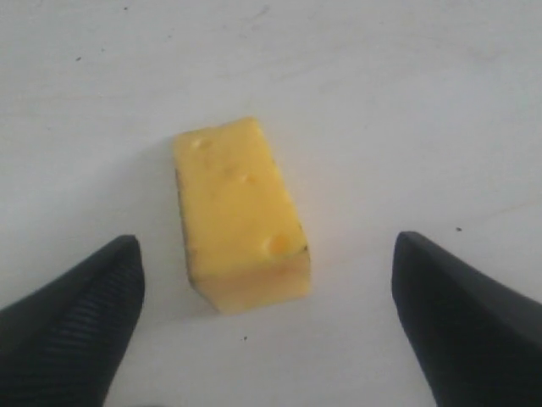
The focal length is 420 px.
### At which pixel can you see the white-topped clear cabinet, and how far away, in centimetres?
Can't see any white-topped clear cabinet.

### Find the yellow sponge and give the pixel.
(x=241, y=216)

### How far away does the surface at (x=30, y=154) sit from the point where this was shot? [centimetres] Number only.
16.5

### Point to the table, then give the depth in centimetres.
(x=398, y=94), 16.7 cm

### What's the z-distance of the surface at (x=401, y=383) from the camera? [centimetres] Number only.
14.8

